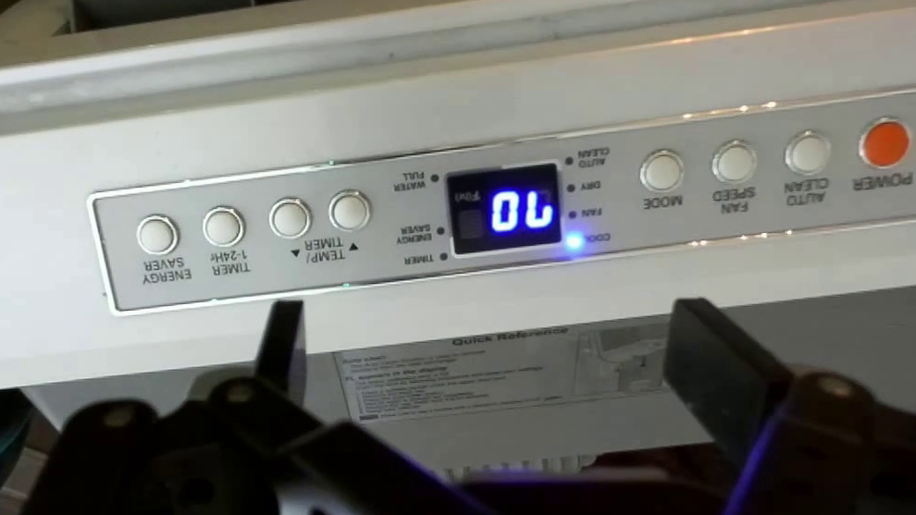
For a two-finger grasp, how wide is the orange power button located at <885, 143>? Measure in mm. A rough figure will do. That'd be about 17 mm.
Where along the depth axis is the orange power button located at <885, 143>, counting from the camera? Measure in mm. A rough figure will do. Approximately 242 mm.
